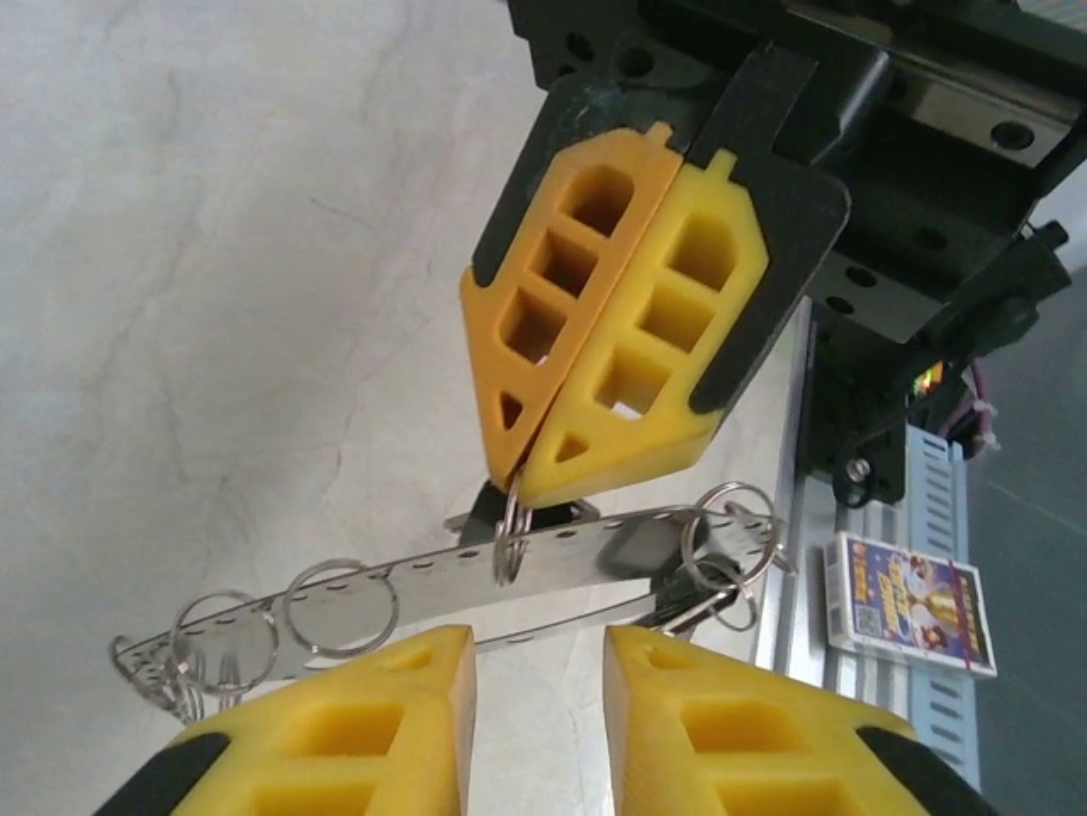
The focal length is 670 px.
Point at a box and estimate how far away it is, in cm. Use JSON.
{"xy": [901, 604], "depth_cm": 35.4}
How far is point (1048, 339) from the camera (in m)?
0.537
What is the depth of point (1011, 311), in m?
0.338
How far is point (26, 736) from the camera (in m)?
0.253
